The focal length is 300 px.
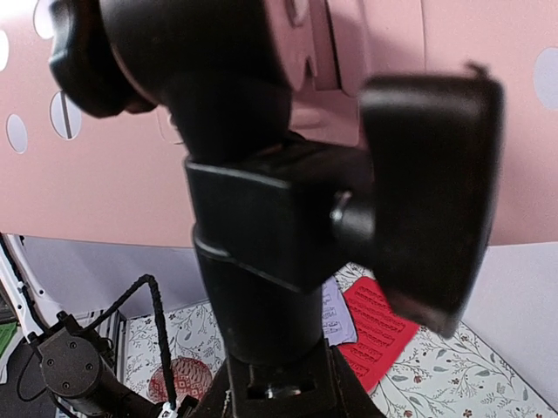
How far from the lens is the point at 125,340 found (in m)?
0.58

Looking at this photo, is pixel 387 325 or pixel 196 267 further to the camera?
pixel 196 267

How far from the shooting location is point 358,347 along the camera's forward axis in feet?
1.72

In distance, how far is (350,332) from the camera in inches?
22.08

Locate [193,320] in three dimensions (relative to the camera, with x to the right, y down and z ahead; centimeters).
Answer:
(-20.1, 26.3, 64.2)

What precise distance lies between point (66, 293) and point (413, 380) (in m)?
0.84

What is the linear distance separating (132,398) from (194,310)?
459mm

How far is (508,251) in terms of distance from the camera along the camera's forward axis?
15.90 inches

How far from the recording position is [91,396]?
0.563 ft

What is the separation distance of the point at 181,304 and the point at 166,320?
0.311ft

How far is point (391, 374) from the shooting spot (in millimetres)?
459

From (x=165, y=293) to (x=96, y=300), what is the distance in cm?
20.0

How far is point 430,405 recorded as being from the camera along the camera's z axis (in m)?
0.38

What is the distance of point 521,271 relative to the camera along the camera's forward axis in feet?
1.25

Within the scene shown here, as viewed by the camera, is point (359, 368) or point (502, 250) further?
point (359, 368)

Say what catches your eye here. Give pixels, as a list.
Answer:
- post [261,322]

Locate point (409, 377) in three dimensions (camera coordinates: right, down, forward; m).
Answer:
(0.234, 0.308, 0.443)

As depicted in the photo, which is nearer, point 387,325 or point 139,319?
point 387,325
